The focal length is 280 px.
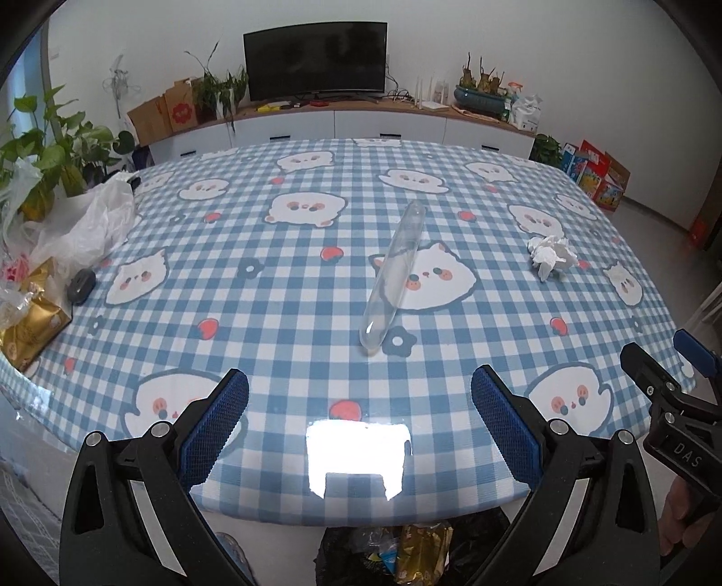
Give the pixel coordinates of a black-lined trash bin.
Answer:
[406,555]

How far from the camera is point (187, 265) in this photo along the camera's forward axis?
0.275m

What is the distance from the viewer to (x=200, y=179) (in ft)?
1.358

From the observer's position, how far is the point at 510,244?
0.306 metres

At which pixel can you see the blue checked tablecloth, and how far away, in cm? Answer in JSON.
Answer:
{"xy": [280, 289], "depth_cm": 25.6}

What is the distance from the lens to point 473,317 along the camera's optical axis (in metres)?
0.238

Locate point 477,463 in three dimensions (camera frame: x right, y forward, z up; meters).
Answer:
(0.085, 0.158, -0.119)

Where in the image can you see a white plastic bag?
[86,226]

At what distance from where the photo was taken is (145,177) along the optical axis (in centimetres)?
45.7

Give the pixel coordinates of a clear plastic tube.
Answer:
[394, 275]

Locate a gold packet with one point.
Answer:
[30,325]

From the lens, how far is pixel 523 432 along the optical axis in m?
0.066

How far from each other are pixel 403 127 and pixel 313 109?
0.462 metres

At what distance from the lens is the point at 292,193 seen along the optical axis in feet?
1.199

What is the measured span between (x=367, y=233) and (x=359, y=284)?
77 mm

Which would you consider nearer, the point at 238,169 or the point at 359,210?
the point at 359,210

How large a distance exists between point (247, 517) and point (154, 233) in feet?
1.237

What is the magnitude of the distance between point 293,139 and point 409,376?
1.415m

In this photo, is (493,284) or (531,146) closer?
(493,284)

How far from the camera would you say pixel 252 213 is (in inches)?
13.15

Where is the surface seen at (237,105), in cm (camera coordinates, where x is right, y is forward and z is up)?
(-64.6, 111.9, 101.8)

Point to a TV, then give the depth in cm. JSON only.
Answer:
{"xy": [315, 61], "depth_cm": 102.4}

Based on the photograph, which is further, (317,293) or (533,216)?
(533,216)
